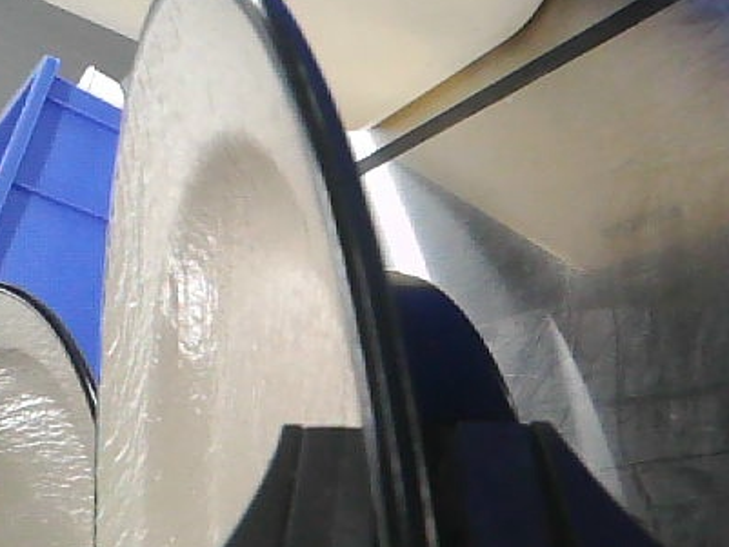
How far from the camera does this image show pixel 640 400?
1.133ft

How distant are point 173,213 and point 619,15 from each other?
30.7 centimetres

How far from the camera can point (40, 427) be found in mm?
408

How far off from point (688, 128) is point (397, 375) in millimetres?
326

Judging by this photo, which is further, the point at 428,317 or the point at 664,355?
the point at 664,355

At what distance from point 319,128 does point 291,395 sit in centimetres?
9.4

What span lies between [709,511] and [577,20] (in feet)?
0.91

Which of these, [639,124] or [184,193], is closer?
[184,193]

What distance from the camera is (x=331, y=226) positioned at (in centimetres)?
9.6

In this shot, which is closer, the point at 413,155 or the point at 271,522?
the point at 271,522

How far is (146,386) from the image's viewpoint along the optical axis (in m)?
0.24

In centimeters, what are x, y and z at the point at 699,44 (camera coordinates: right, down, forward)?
(15.0, -10.3, 39.3)

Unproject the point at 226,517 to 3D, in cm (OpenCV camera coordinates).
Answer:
(-3.2, 5.8, 21.6)

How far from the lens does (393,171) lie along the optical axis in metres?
0.58

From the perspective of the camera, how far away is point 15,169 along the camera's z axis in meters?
0.86

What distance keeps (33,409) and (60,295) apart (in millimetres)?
493

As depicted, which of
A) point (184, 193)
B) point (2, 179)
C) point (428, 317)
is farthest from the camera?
point (2, 179)

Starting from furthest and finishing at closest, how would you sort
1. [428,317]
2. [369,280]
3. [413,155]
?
[413,155]
[428,317]
[369,280]

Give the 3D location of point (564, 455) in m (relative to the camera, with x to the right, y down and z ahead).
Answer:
(0.023, 0.021, 0.103)

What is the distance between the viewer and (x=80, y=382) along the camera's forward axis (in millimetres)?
376

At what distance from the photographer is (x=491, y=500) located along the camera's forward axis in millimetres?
96

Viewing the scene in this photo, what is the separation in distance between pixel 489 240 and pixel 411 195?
99 millimetres

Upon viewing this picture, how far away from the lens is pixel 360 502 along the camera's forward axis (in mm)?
95
